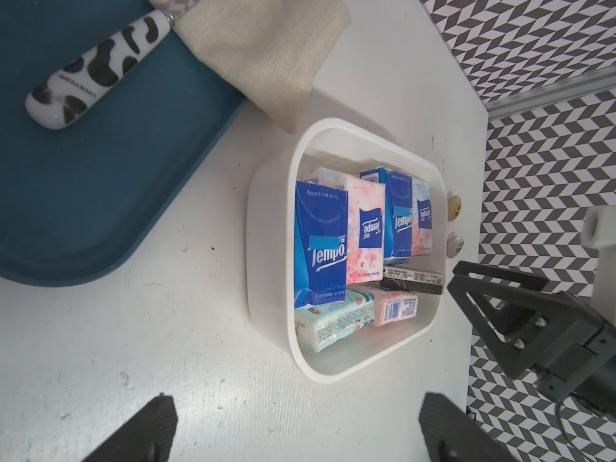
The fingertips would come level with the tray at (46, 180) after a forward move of 0.065 metres.
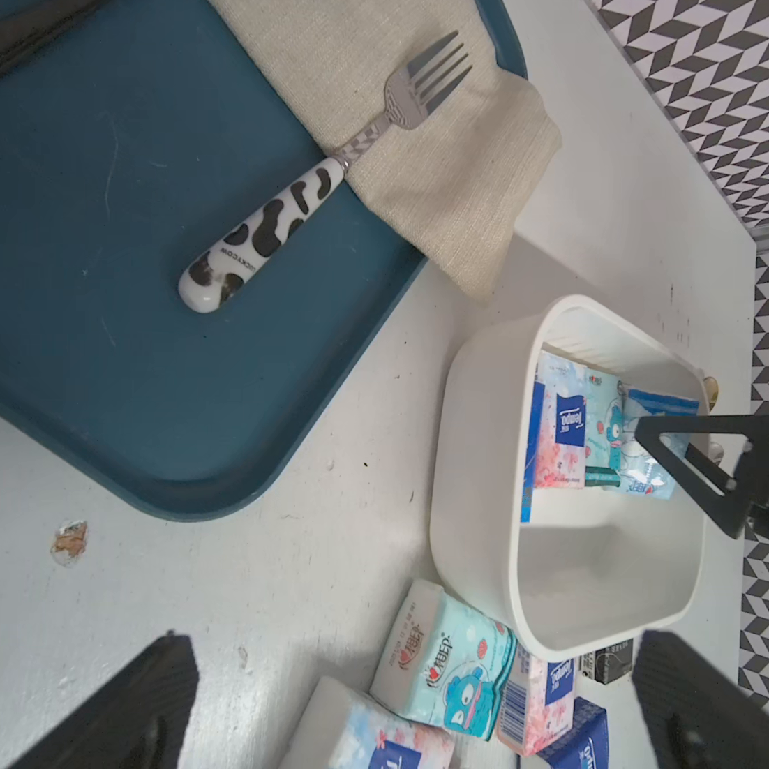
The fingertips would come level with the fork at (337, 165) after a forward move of 0.153 metres.
